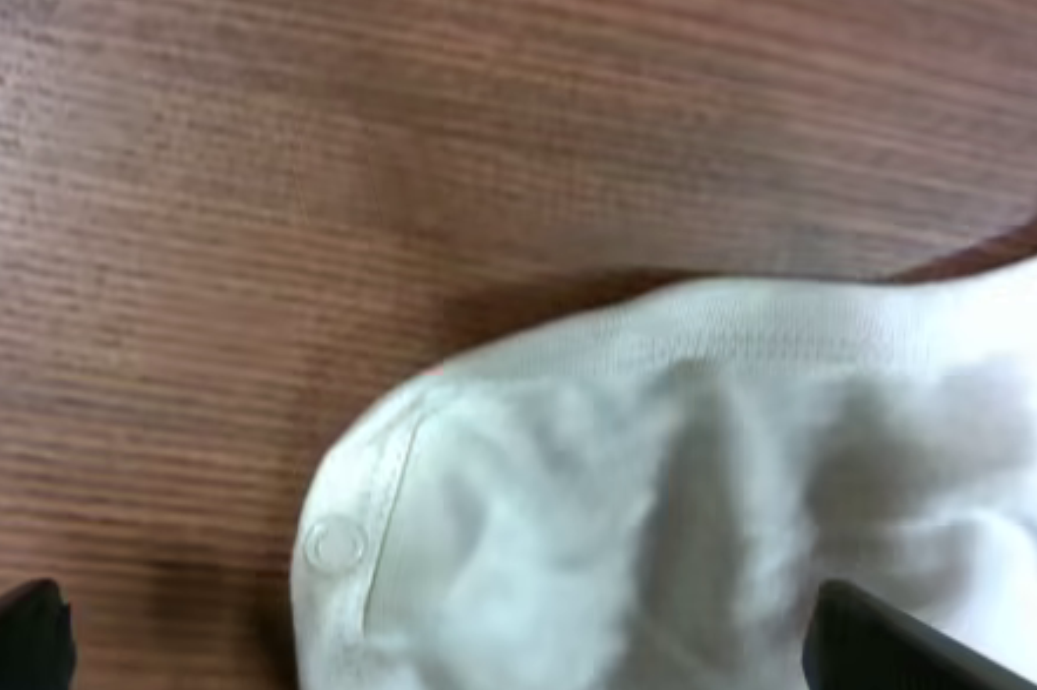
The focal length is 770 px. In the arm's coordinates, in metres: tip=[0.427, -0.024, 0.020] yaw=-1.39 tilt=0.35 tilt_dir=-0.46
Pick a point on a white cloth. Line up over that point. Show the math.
White cloth: at (592, 508)
Spot straight below the gripper: (402, 528)
Offset right in the picture ~ 0.034 m
Offset up in the picture ~ 0.000 m
Picture right, in the arm's axes = (cos(yaw), sin(yaw)) = (cos(-1.39), sin(-1.39)) = (0.180, -0.984)
Picture up, in the arm's axes = (-sin(yaw), cos(yaw)) = (0.984, 0.180)
Move = offset right * picture right + offset up * picture up = 0.034 * (0.180, -0.984) + 0.000 * (0.984, 0.180) = (0.006, -0.033) m
Target = tip + move = (0.427, -0.024) + (0.006, -0.033) = (0.433, -0.057) m
Length of the move = sqrt(0.006**2 + (-0.033)**2) = 0.034 m
Already lined up (within 0.02 m)? 0.034 >= 0.02, so no
